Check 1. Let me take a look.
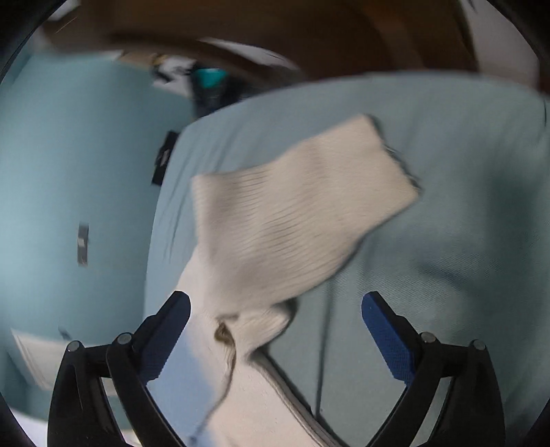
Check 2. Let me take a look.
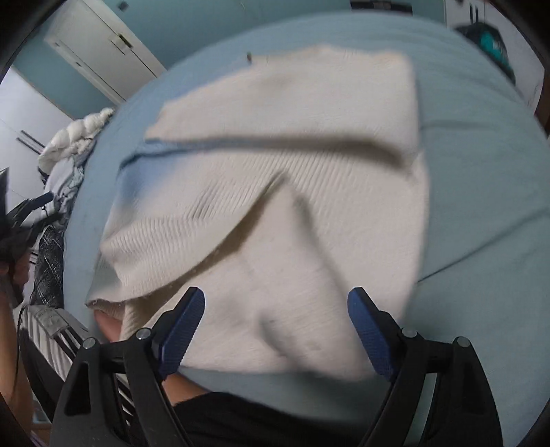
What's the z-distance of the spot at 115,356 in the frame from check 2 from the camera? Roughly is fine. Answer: about 6 cm
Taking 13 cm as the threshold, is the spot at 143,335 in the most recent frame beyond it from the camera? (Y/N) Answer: N
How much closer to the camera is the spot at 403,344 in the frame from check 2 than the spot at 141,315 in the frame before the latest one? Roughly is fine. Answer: 149 cm
